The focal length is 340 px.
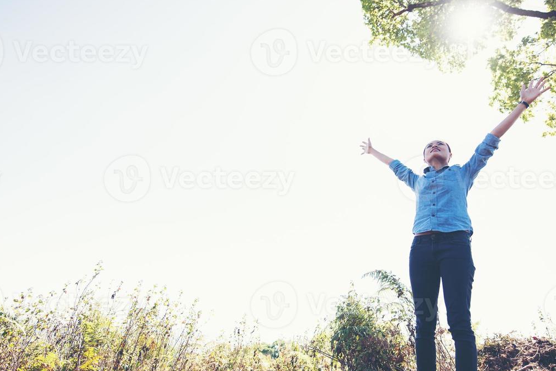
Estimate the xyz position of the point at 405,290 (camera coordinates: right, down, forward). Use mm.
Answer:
(1739, 1419, 4304)

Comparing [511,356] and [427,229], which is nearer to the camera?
[427,229]

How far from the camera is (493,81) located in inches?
277

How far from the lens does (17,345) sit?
118 inches

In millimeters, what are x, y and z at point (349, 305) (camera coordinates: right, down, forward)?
(948, 1549, 4184)

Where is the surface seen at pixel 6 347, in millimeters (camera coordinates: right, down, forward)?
(-2164, 1324, 2919)

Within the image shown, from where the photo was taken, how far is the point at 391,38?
24.3 feet

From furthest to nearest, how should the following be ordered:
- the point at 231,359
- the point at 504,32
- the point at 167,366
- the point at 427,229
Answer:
1. the point at 504,32
2. the point at 231,359
3. the point at 167,366
4. the point at 427,229

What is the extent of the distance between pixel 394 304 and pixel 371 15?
243 inches

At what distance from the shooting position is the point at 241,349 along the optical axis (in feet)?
15.0

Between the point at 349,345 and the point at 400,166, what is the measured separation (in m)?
2.19

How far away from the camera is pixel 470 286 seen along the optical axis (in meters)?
2.40

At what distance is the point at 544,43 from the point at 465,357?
713 cm

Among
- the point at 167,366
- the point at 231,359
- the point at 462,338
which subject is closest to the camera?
the point at 462,338

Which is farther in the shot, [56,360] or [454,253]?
[56,360]

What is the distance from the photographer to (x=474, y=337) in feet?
7.50

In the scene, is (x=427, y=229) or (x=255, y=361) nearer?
(x=427, y=229)

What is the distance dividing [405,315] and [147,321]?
2.92 meters

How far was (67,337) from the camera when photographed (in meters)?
3.33

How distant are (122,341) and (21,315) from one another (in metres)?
1.00

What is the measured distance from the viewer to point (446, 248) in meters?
2.54

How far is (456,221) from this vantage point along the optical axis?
2.61 m

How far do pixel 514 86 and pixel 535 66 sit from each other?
502mm
